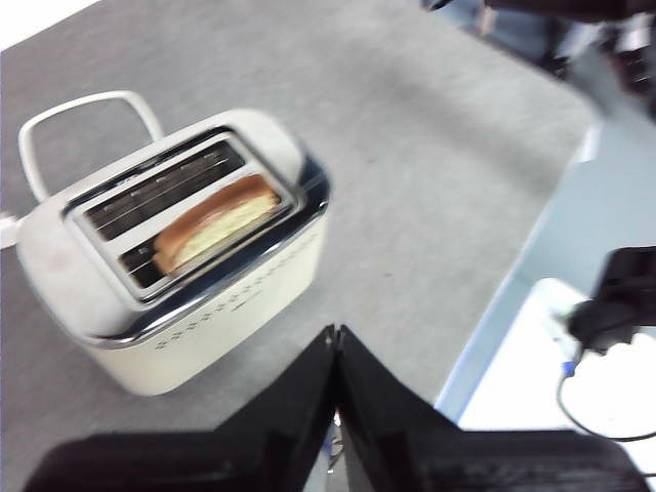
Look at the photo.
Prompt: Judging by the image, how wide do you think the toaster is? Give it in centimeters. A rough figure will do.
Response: 25 centimetres

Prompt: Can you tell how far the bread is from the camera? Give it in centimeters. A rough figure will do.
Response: 38 centimetres

